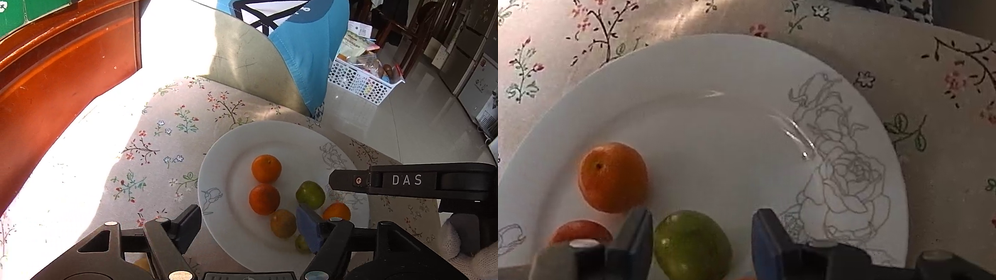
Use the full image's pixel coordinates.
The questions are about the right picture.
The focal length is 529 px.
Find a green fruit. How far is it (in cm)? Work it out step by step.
Position in the image: (694, 248)
Endpoints: (663, 272), (720, 228)
Span in pixels = √((720 − 663)² + (272 − 228)²) = 72 px
Real span ≈ 2.9 cm
Depth = focal length × real span / span in pixels = 529 × 2.9 / 72 = 21.3 cm
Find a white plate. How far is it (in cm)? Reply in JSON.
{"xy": [740, 102], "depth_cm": 25.0}
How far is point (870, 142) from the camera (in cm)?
20.6
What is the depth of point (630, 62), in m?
0.28
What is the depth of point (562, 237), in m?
0.22
